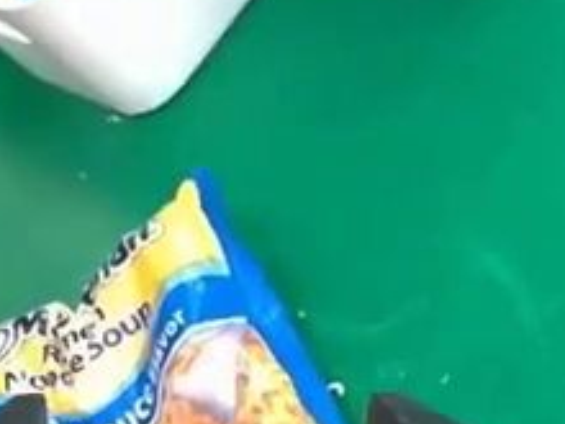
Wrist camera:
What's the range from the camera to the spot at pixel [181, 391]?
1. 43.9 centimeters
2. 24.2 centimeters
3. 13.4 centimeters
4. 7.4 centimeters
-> 2. 24.2 centimeters
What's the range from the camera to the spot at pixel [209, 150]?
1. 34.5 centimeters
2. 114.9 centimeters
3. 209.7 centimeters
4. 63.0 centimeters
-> 1. 34.5 centimeters
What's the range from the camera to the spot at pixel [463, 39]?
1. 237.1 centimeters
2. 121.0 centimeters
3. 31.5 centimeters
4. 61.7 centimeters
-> 3. 31.5 centimeters
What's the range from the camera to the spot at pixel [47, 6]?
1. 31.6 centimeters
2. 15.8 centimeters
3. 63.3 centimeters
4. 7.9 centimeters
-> 1. 31.6 centimeters
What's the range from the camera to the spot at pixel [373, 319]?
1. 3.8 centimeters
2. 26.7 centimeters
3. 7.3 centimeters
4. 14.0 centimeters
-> 2. 26.7 centimeters
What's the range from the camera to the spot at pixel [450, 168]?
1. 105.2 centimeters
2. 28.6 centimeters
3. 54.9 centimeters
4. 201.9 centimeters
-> 2. 28.6 centimeters
